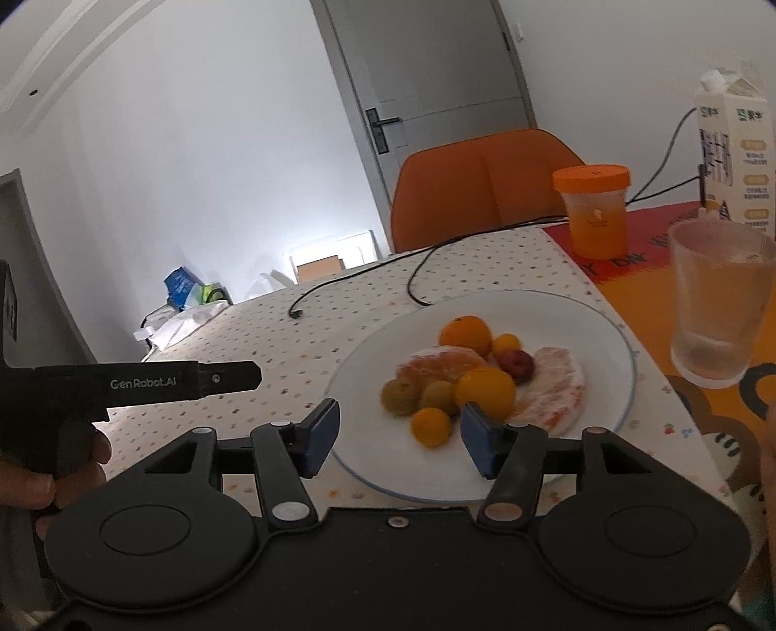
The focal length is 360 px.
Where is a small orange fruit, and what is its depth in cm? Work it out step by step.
Location: (467, 331)
Endpoints: (444, 326), (492, 340)
Size in pixels = √((492 − 444)² + (340 − 326)²) = 50 px
Physical size ≈ 4.0 cm
Depth = focal length × physical size / size in pixels = 360 × 4.0 / 50 = 28.8 cm
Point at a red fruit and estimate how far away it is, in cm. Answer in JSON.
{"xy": [518, 364], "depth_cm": 24.3}
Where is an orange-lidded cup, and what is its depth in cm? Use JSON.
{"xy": [594, 191], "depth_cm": 35.7}
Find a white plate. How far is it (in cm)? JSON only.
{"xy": [376, 445], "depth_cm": 22.6}
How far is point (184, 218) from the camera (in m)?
1.787
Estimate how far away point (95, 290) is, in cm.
198.7
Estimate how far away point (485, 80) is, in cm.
144.7
